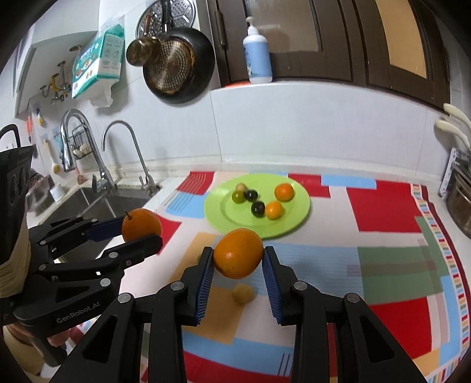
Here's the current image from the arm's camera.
[request] If you cropped rows off the top of the photo one at a time, which of the green fruit @ column 238, row 196 or the smooth orange @ column 238, row 254 would disappear first?
[reply] The green fruit
[request] Would the green fruit @ column 238, row 196 lead if the smooth orange @ column 238, row 254 and the green fruit @ column 238, row 196 got reeled in toward the camera together?
[reply] No
